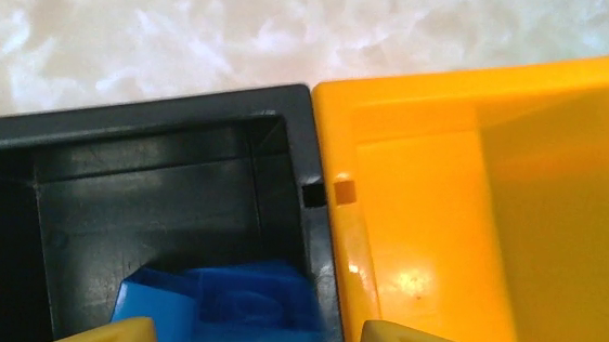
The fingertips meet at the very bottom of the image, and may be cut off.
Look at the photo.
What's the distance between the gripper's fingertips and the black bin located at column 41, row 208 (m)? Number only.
0.138

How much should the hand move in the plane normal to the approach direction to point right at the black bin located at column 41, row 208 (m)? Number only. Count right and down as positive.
[-0.097, 0.021]

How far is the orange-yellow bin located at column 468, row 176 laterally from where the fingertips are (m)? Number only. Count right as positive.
0.107

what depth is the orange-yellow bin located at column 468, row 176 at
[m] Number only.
0.216

